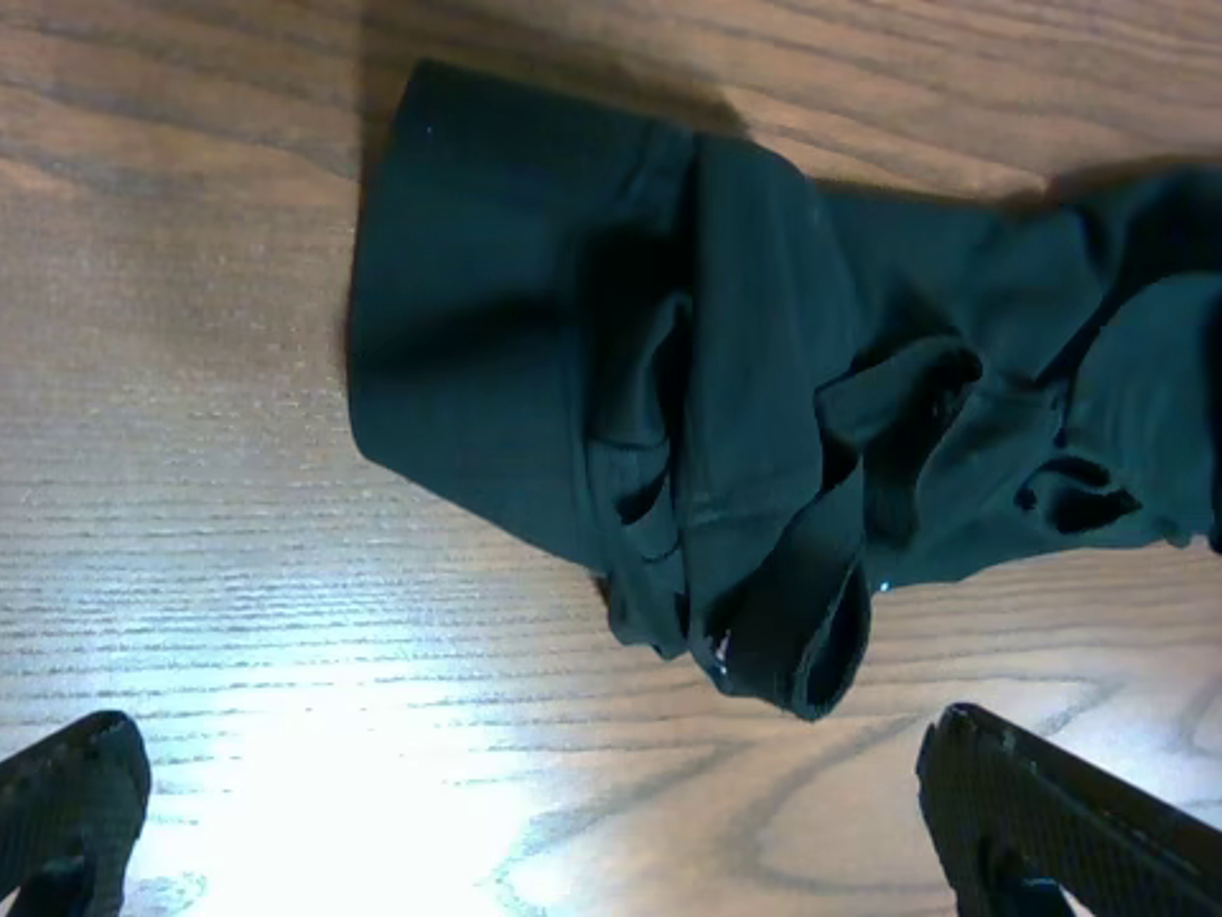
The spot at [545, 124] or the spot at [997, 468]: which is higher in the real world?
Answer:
the spot at [997, 468]
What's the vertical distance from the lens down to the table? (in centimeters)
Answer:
~24 cm
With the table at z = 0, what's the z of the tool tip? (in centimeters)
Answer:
~16 cm
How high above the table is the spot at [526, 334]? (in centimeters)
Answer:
~2 cm
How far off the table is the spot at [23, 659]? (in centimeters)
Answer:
~0 cm
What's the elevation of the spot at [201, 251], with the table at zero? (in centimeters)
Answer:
~0 cm
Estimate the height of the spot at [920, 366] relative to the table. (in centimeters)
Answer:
~4 cm
